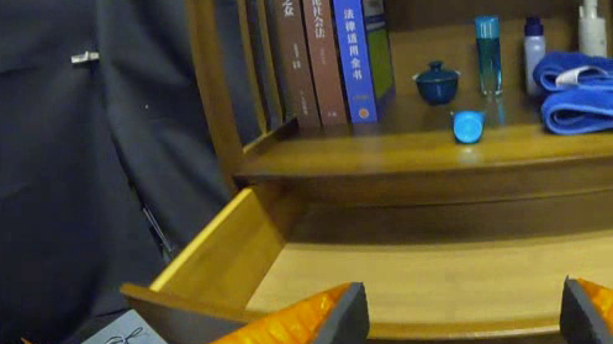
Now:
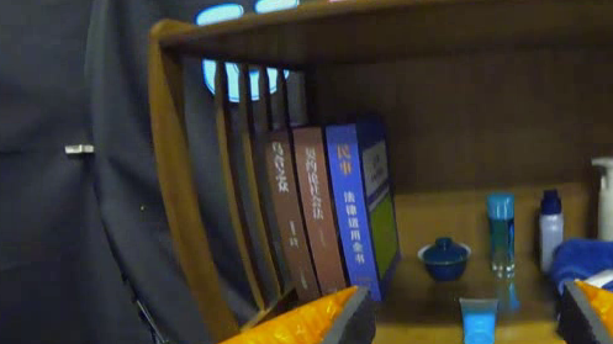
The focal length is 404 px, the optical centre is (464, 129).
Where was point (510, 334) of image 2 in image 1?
[498, 133]
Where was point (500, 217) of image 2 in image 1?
[486, 36]
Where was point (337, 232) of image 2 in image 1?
[337, 50]
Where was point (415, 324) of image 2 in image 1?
[408, 133]
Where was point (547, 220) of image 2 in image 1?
[530, 40]
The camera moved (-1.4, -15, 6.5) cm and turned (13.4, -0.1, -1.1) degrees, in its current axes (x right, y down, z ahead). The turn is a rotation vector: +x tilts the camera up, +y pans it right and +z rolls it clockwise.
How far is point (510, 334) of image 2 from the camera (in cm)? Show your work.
In image 1: (498, 133)
Lens distortion: too large to triangulate
Estimated depth ≈ 39.0 cm
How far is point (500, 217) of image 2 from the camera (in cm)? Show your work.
In image 1: (486, 36)
Lens distortion: too large to triangulate
Estimated depth ≈ 52.7 cm
